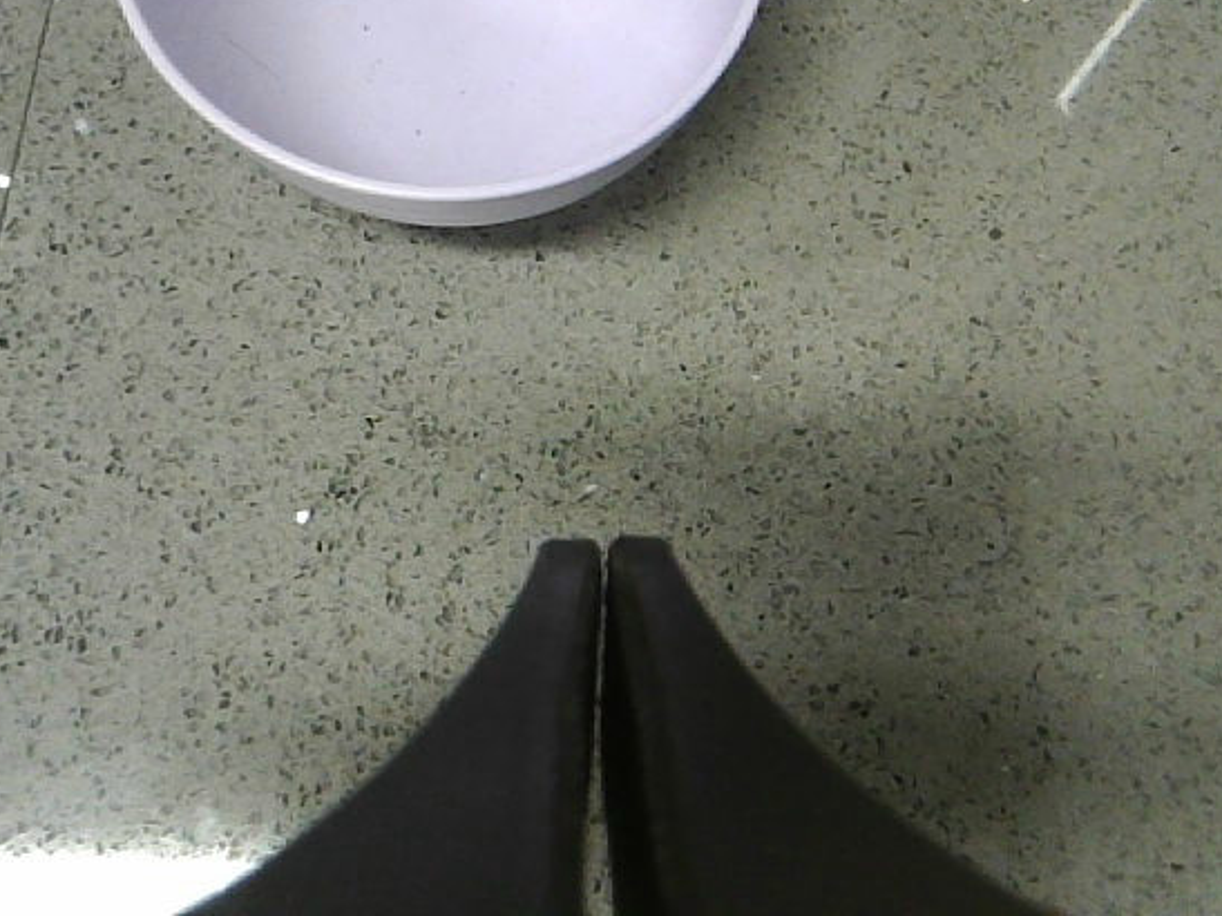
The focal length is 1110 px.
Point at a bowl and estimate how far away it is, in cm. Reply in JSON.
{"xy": [452, 34], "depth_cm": 27.2}
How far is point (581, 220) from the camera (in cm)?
26.9
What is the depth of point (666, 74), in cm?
24.7
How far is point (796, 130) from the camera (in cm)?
28.2
